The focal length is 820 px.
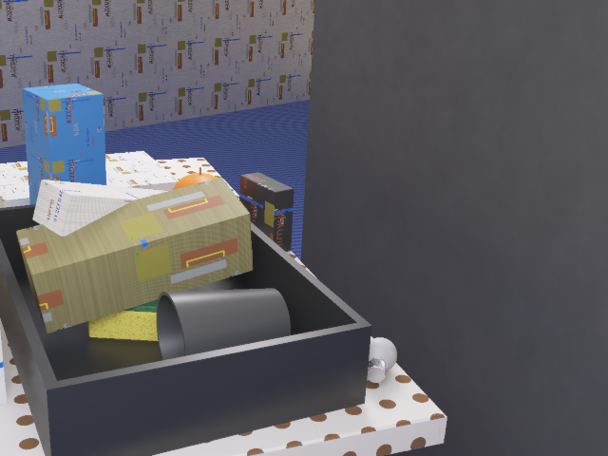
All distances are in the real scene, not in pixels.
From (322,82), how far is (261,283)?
0.587 meters

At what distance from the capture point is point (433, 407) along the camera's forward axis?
27.62 inches

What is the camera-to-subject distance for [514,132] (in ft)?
2.891

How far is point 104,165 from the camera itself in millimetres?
984

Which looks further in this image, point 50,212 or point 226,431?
point 50,212

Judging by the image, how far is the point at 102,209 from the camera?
0.755 meters

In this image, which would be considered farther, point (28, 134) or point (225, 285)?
point (28, 134)

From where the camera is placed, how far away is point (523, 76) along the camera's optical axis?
858mm

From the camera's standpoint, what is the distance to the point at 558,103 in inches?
31.93

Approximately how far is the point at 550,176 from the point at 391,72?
0.360 m

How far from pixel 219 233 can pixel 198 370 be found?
0.177 meters

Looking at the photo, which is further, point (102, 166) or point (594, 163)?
point (102, 166)

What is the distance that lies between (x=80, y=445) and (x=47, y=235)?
221mm

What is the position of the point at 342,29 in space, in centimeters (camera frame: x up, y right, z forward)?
(30.5, 5.9, 126.3)

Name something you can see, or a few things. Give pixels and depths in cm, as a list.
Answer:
- box [138, 254]: 72.8 cm
- cup [218, 319]: 68.2 cm
- bulb [380, 358]: 72.7 cm

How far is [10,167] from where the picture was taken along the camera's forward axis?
3.759 feet

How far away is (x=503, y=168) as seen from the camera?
0.905 meters

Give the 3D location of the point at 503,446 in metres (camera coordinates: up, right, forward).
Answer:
(-0.254, 0.231, 0.954)
